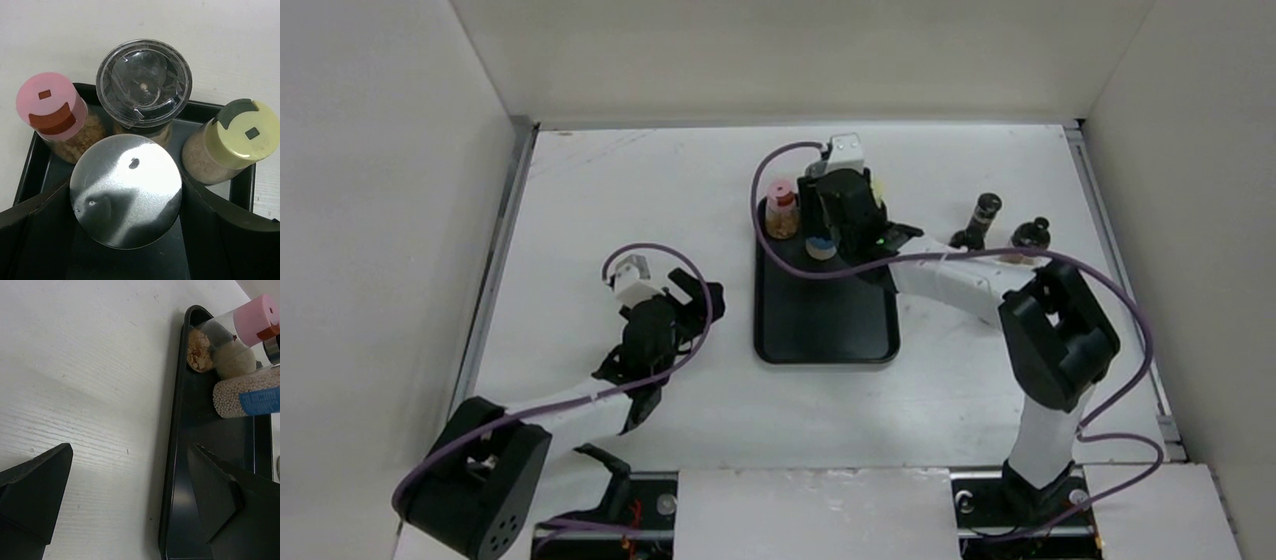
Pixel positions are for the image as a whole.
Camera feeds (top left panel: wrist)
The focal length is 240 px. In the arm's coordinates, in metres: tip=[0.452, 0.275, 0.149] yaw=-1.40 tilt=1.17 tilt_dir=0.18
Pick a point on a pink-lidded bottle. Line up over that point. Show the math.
Pink-lidded bottle: at (47, 108)
Spot straight below the gripper: (128, 178)
Gap right in the image: about -0.062 m
Gap up in the image: about 0.055 m
Image right, in the arm's axes = (cos(yaw), sin(yaw)) = (cos(-1.40), sin(-1.40)) = (0.170, -0.985)
Image up, in the arm's axes = (-sin(yaw), cos(yaw)) = (0.985, 0.170)
Move = gap right * image right + gap up * image up = -0.062 * (0.170, -0.985) + 0.055 * (0.985, 0.170) = (0.044, 0.070) m
New position = tip + move = (0.452, 0.275) + (0.044, 0.070) = (0.496, 0.345) m
Distance to move = sqrt(0.044^2 + 0.070^2) = 0.083 m
Lined up to begin with (within 0.02 m)? 0.083 >= 0.02, so no
